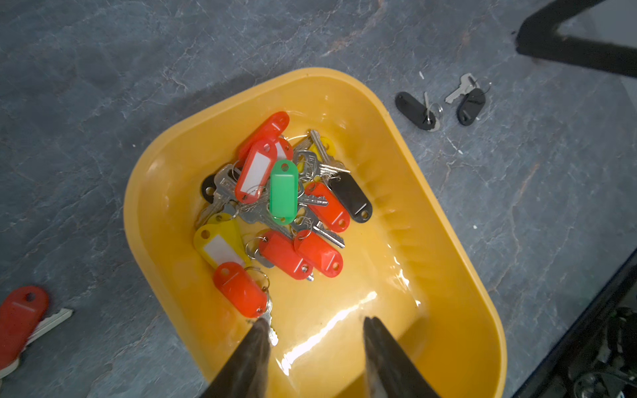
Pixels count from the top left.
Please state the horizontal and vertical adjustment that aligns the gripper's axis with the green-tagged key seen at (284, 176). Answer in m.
0.026 m left, 0.024 m up
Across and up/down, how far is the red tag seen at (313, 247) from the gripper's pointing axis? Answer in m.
0.003 m left, 0.027 m down
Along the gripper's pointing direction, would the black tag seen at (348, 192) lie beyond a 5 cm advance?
Yes
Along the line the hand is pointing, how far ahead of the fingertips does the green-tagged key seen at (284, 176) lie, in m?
Roughly 0.104 m
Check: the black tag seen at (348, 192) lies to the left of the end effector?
No
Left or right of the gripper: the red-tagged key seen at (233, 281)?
Left
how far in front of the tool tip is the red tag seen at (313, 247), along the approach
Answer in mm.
Roughly 85 mm
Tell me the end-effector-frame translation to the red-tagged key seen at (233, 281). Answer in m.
0.061 m left, 0.035 m down, 0.059 m forward
